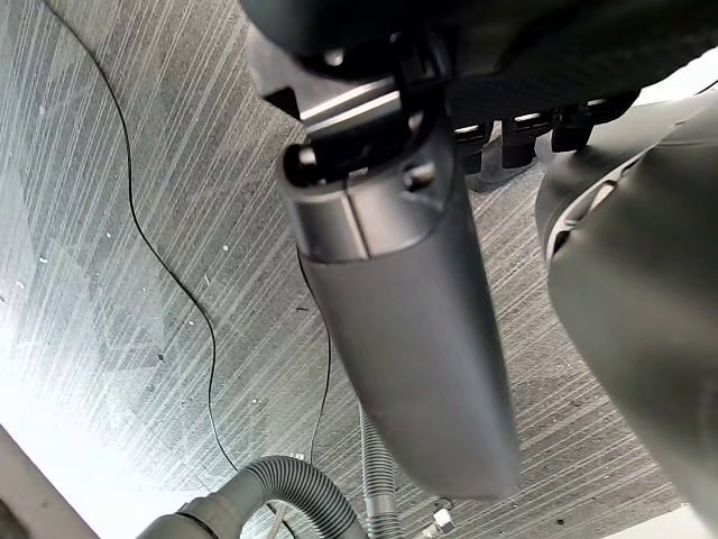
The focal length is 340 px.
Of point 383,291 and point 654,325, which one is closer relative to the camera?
point 383,291

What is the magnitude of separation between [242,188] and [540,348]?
70.3 centimetres

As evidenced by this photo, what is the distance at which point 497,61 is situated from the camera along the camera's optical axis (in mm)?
49

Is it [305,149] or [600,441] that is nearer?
[305,149]

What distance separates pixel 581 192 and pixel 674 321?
0.056 metres

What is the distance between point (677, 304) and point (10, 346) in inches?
59.59

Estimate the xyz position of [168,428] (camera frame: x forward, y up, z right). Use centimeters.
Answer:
(97.4, -44.8, -57.0)

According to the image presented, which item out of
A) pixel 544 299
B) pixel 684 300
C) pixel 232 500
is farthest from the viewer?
pixel 544 299

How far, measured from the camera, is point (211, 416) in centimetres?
91.7

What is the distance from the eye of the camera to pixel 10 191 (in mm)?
844

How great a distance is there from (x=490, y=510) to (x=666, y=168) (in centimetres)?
89.7

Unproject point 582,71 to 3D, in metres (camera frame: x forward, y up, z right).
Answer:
(0.053, 0.032, 0.034)

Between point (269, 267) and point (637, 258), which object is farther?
point (269, 267)

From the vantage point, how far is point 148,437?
3.296 feet

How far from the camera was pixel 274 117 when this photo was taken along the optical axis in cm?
66.3

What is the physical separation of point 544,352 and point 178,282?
2.750ft

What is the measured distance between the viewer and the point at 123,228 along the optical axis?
0.799 metres

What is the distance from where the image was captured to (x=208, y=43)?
64.8 cm

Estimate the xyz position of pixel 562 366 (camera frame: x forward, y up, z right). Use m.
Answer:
(0.704, -0.195, 0.408)

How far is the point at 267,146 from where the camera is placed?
2.229 feet

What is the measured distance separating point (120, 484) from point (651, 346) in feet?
4.899

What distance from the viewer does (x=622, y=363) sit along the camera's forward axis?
12.2cm

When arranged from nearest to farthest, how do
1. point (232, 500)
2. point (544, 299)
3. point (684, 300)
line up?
point (684, 300) → point (232, 500) → point (544, 299)
